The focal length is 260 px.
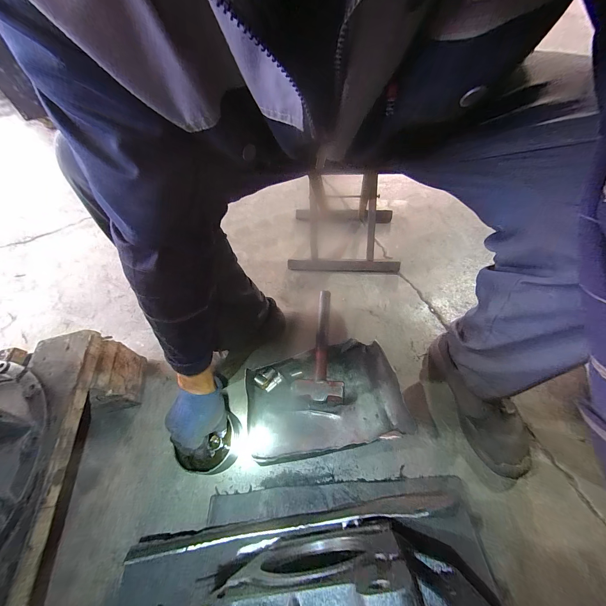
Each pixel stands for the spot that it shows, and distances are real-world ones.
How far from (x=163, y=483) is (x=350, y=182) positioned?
1035 millimetres

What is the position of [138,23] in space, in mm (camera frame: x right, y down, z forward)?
(-93, -158, 146)

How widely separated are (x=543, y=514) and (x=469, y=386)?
0.726 feet

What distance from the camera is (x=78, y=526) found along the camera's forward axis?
473 mm

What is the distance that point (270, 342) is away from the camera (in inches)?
25.07

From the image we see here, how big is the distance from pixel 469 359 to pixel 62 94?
57.9 cm

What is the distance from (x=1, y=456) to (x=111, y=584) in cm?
27.4

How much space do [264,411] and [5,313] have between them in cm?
85.9

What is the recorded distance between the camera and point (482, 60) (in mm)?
146

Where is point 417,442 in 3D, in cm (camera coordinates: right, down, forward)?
(22.6, 27.4, 50.6)

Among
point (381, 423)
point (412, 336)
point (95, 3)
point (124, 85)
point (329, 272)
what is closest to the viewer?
point (95, 3)

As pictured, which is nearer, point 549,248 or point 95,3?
point 95,3

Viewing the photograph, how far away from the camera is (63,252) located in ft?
2.934

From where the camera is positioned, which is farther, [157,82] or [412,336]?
[412,336]

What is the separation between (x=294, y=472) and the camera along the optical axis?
0.489 m

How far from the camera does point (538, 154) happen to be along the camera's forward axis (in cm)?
21.5

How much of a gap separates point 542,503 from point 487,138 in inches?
22.78

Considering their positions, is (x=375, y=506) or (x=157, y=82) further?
(x=375, y=506)

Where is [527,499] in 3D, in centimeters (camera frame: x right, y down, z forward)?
(38.6, 33.8, 44.2)

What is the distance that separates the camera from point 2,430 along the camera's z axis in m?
0.370

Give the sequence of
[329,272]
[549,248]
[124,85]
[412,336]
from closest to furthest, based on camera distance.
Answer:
[124,85], [549,248], [412,336], [329,272]

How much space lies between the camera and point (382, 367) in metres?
0.555

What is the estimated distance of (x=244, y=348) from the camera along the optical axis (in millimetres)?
607
